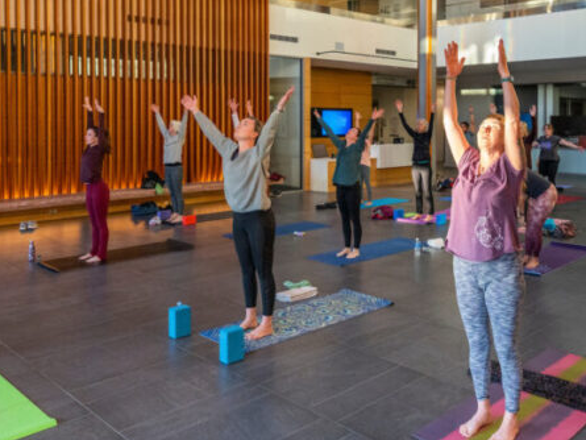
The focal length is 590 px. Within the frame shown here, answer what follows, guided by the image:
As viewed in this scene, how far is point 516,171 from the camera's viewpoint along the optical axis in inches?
117

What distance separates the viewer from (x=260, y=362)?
171 inches

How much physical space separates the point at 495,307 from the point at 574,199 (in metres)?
10.4

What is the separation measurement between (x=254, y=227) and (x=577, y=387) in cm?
242

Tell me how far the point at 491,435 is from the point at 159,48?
10615mm

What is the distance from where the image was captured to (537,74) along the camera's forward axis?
1611 cm

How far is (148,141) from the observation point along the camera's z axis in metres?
11.9

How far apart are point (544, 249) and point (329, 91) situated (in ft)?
33.6

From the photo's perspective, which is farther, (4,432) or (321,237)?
(321,237)

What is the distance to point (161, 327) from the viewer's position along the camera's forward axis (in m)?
5.12

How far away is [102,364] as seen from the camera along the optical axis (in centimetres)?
440

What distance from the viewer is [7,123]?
10297 millimetres

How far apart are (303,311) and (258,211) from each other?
4.19ft

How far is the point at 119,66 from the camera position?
1138cm

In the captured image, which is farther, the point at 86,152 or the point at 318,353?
the point at 86,152

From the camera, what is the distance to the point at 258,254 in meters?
4.58

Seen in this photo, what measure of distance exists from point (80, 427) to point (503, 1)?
44.3 feet

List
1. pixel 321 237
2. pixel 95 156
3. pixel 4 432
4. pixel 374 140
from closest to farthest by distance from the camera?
1. pixel 4 432
2. pixel 95 156
3. pixel 321 237
4. pixel 374 140

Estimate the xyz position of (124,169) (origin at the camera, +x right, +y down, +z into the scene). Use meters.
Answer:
(-3.26, -1.06, 11.63)

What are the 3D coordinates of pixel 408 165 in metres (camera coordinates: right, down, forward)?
(3.34, -1.63, 16.49)

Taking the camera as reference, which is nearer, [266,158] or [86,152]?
[266,158]

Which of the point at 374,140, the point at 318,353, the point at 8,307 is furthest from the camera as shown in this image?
the point at 374,140

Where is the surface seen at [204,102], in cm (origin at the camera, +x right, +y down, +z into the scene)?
(-190, -264, 1271)
